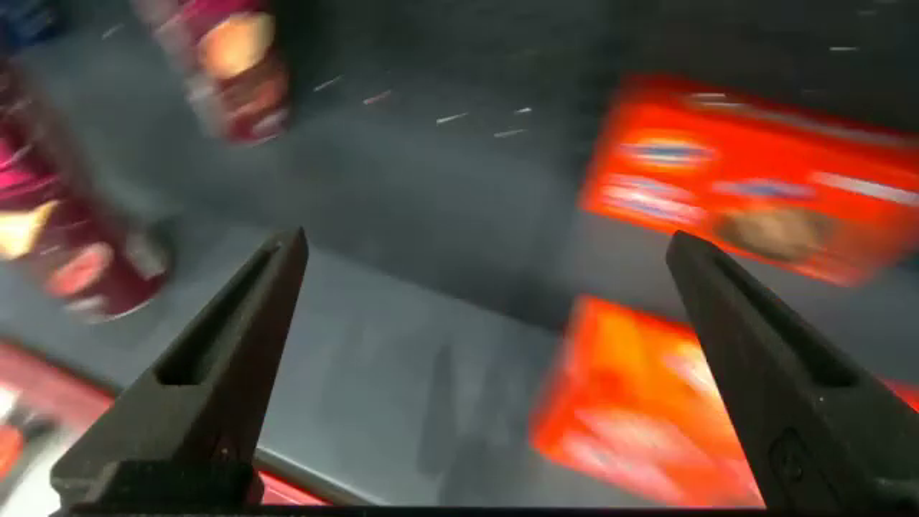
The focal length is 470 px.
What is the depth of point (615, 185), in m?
0.345
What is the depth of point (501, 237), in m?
0.347
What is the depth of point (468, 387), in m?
0.283
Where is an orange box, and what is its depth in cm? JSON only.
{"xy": [786, 181], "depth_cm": 29.1}
